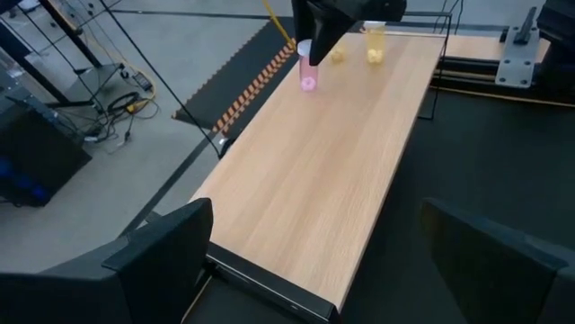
> Up-down offset from the TCP line to the white cap seen at column 304, row 45, per the wrist camera? Use meters. Just the number. Count up as positive.
0.07
> remaining end effector advance to the white-capped yellow bottle seen at column 374, row 40? Use meters. Just the number.
0.33
> What's the depth to the pink shelf bottle seen at column 308, row 71? Use meters. Just the number.
0.36
> By how much should the gripper move forward to bring its tips level with the white cap seen at column 304, row 45? Use meters. Just the number.
0.27
> Does the white-capped yellow bottle seen at column 374, row 40 lie left or right of the jaws?
right
